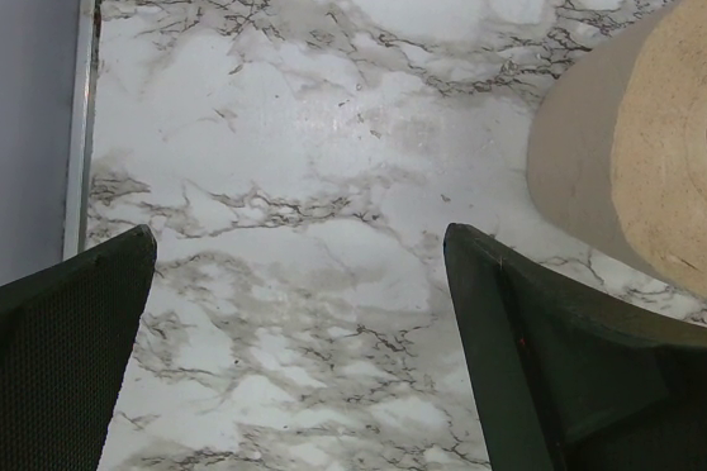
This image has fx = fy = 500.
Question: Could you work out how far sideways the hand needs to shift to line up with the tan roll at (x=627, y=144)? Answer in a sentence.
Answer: The side-to-side move that centers the gripper on the tan roll at (x=627, y=144) is 4.3 inches right.

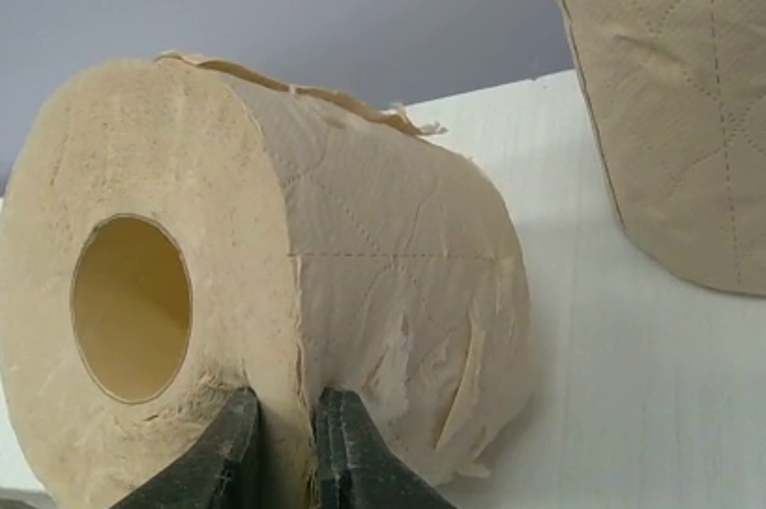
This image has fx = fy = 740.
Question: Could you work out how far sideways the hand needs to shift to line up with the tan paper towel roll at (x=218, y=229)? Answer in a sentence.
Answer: The side-to-side move that centers the gripper on the tan paper towel roll at (x=218, y=229) is 0.5 inches left.

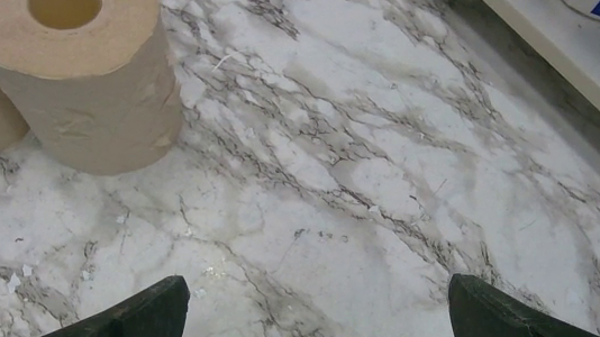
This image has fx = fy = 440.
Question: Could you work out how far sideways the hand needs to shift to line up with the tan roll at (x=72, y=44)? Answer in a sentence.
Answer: The side-to-side move that centers the gripper on the tan roll at (x=72, y=44) is 5.6 inches left.

